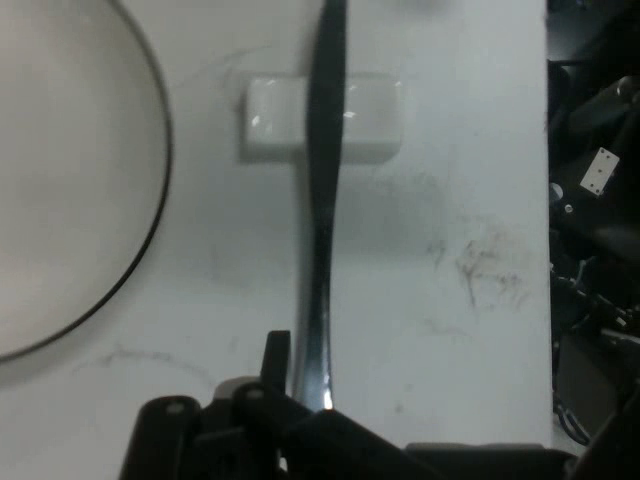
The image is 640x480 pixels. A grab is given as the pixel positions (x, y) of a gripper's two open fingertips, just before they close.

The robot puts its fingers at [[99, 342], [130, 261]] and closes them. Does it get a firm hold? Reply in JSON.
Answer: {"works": false, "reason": "finger_hits_object"}

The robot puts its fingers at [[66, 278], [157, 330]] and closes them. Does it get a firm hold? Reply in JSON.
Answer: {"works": true}

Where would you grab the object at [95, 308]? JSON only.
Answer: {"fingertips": [[123, 245], [174, 272]]}

